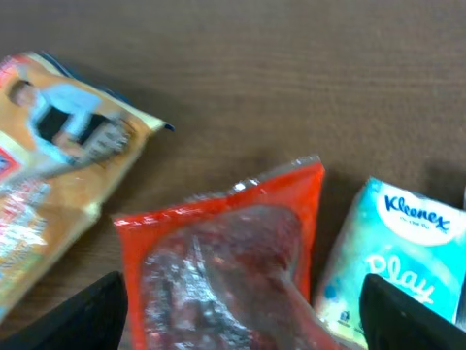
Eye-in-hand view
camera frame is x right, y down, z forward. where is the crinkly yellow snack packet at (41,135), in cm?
[-11.5, -2.2, 17.9]
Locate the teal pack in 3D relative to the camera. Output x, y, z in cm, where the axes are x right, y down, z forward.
[7.2, 2.7, 13.6]
